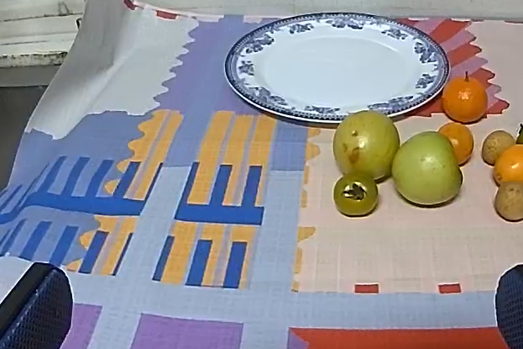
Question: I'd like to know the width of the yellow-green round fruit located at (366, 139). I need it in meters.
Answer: roughly 0.045m

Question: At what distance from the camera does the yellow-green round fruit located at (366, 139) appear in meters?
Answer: roughly 0.348m

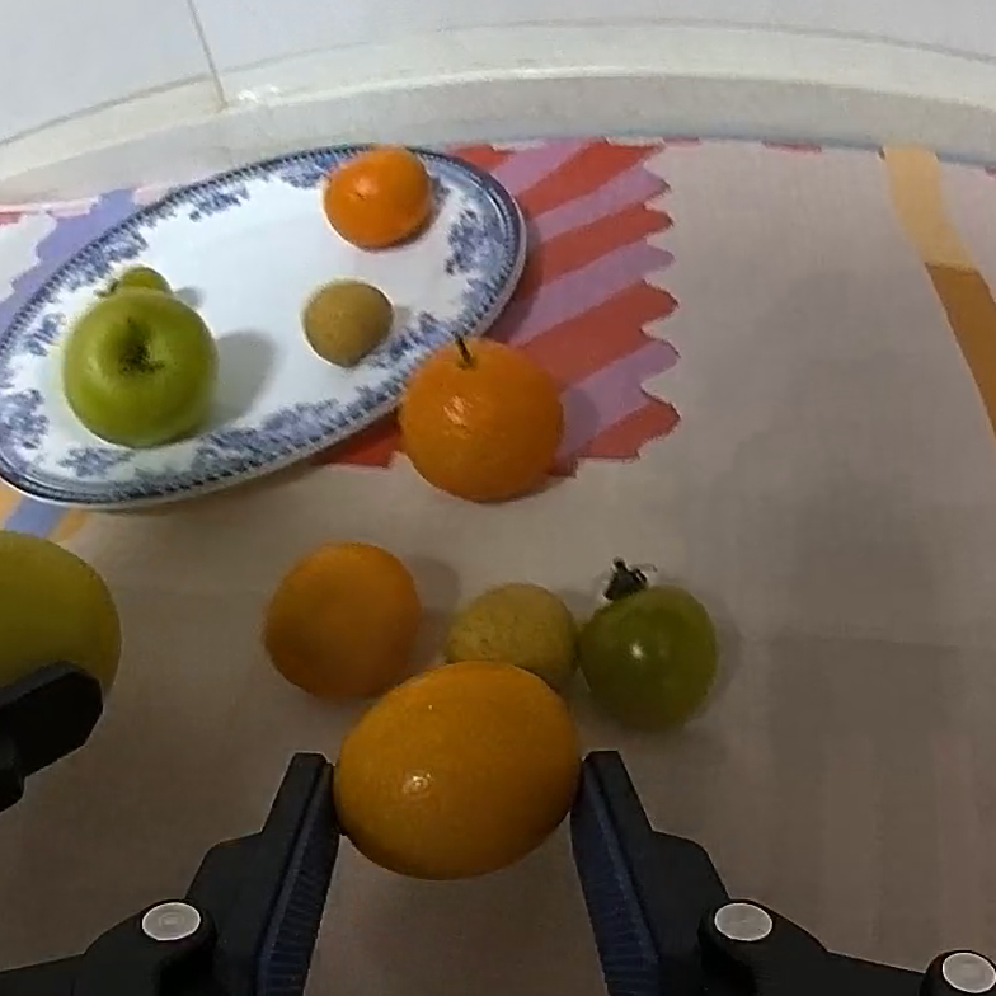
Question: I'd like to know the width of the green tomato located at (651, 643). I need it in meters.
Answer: roughly 0.027m

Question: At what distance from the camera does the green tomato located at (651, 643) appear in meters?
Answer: roughly 0.143m

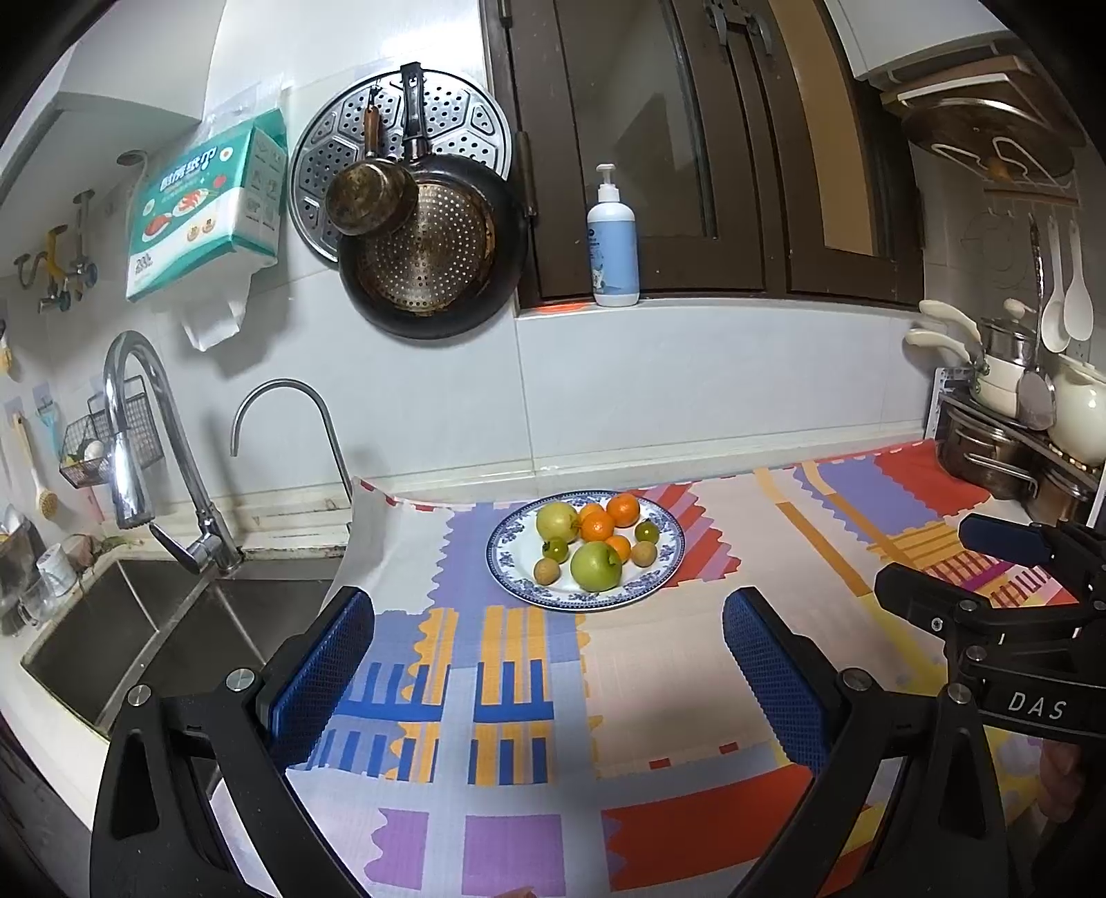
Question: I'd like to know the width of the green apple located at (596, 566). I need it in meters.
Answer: roughly 0.049m

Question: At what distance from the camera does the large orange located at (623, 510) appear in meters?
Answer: roughly 0.487m

